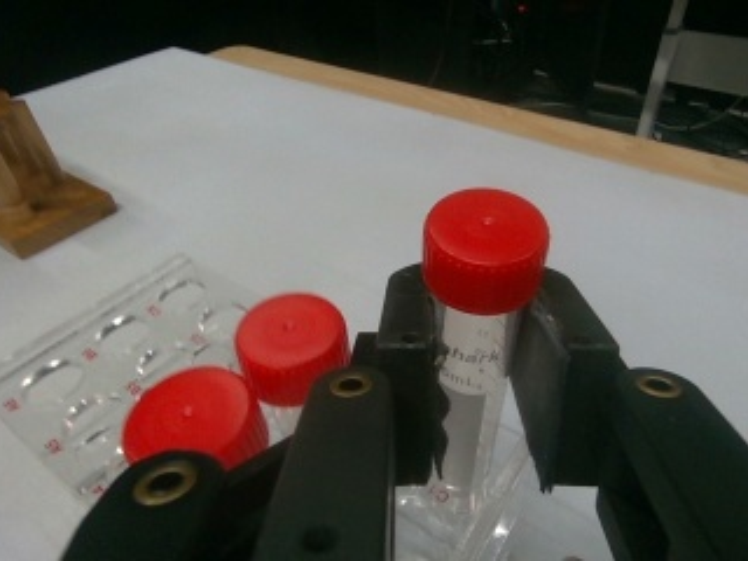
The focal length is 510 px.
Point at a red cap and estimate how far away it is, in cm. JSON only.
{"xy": [485, 246], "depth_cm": 6.8}
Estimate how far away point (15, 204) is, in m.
0.316
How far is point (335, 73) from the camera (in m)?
0.611
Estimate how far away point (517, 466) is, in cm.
11.6
